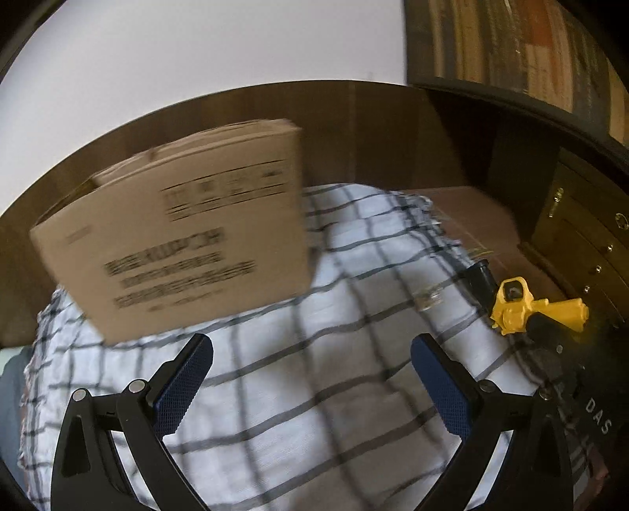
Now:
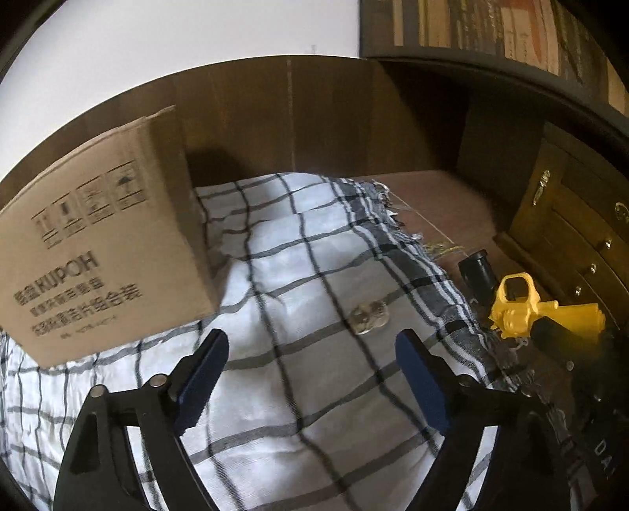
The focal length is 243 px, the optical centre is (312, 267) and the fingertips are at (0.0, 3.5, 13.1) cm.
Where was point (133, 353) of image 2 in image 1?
[227, 327]
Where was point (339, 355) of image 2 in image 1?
[410, 324]
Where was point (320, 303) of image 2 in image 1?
[392, 287]
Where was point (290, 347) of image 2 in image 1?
[375, 317]
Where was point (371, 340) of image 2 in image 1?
[431, 314]
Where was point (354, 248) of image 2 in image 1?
[412, 248]
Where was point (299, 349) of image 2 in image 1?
[381, 319]
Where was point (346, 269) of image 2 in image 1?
[409, 263]
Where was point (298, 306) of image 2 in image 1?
[376, 288]
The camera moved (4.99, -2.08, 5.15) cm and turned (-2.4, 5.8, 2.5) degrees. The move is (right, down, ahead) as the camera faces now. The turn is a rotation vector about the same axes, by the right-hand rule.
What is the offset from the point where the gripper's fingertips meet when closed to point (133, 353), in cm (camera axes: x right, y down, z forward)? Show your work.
Match in image 1: (227, 327)
Lens distortion: too large to triangulate
Depth by eye ≈ 14.7 cm
Right of the camera ≈ -14.3 cm
Down from the camera ≈ 7.0 cm
Offset = (right, down, depth) - fingertips = (-14.3, 7.0, 14.7) - (0.0, 3.5, 13.1) = (-14.3, 3.5, 1.6) cm
Would the fingertips close on that exact spot? no
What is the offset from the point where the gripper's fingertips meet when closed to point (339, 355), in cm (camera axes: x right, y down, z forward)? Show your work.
Match in image 1: (410, 324)
Lens distortion: small
With the camera's turn undone = (410, 324) rotated by (2.4, -5.8, -2.5) degrees = (384, 308)
Shift in y = 308 - 355 = -47 px
Pixels from centre = 308 - 267 = 41 px
Depth = (focal length * move down - pixels from centre * move ahead) / shift = (243 * (-2.08) - 41 * 5.15) / (-47) = (-505.44 - 211.15) / (-47) = -716.59 / (-47) = 15.2 cm
Right of the camera ≈ 1.8 cm
Down from the camera ≈ 5.9 cm
Offset = (right, down, depth) - fingertips = (1.8, 5.9, 15.2) - (0.0, 3.5, 13.1) = (1.8, 2.4, 2.1) cm
Would the fingertips close on that exact spot? no
